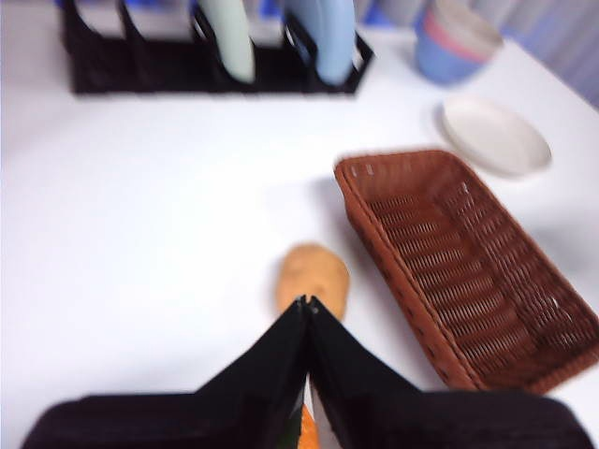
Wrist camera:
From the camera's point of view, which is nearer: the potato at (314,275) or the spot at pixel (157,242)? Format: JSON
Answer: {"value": "potato at (314,275)"}
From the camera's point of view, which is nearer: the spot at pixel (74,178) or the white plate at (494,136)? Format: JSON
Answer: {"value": "spot at pixel (74,178)"}
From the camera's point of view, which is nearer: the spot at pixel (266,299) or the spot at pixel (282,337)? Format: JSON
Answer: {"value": "spot at pixel (282,337)"}
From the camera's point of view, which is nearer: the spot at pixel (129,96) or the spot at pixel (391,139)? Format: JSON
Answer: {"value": "spot at pixel (129,96)"}
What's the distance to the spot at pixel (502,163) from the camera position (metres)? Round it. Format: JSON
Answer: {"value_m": 0.66}
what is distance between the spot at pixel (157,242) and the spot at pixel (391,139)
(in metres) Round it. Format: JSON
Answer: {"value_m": 0.38}
